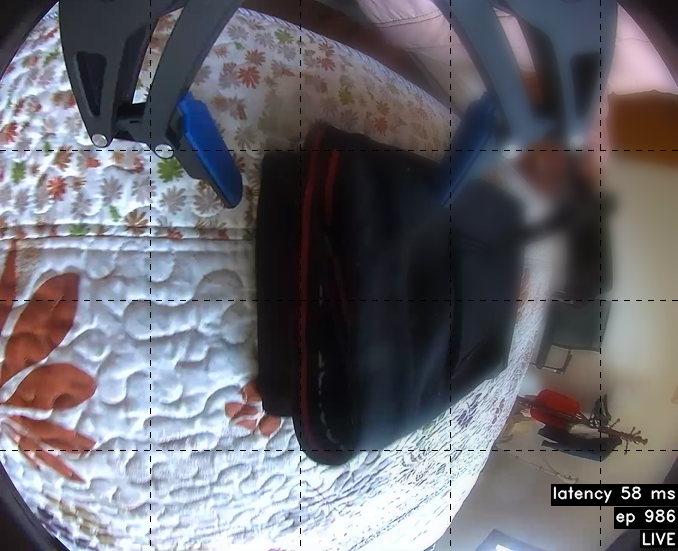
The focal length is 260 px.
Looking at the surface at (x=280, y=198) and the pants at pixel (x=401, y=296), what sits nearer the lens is the pants at pixel (x=401, y=296).
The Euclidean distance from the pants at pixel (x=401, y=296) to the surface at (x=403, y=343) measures 20 mm.
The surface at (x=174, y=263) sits 111 mm from the camera.
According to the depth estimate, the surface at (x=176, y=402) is 108 mm from the camera.
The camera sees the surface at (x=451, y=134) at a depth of 217 mm.
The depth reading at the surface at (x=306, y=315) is 124 mm.
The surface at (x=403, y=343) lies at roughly 101 mm from the camera.
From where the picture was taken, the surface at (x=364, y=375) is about 89 mm away.
